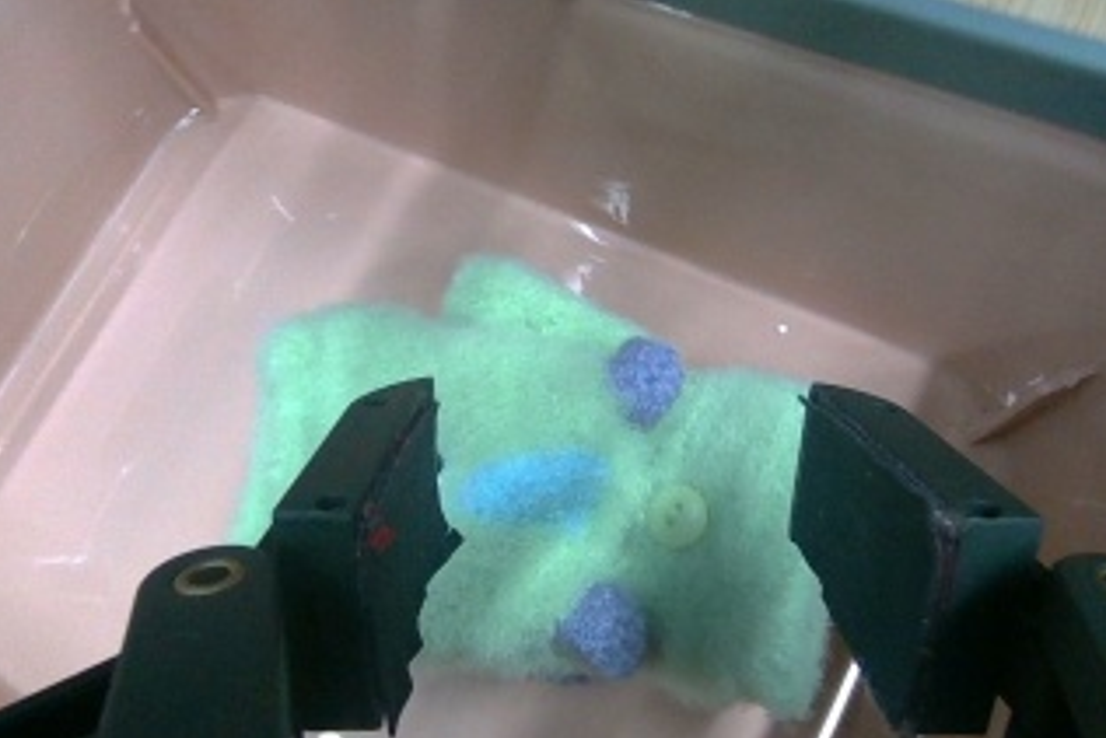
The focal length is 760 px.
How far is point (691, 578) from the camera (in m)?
0.133
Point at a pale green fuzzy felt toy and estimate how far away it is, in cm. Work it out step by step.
Pixel: (624, 571)
Edges: (517, 677), (575, 297)
Size in the image = √((575 − 517)² + (677 − 297)²) = 384 px
Physical size ≈ 7.2 cm
Depth = focal length × physical size ÷ size in the image = 760 × 7.2 ÷ 384 = 14.2 cm
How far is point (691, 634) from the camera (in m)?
0.134
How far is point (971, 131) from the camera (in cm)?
10.9
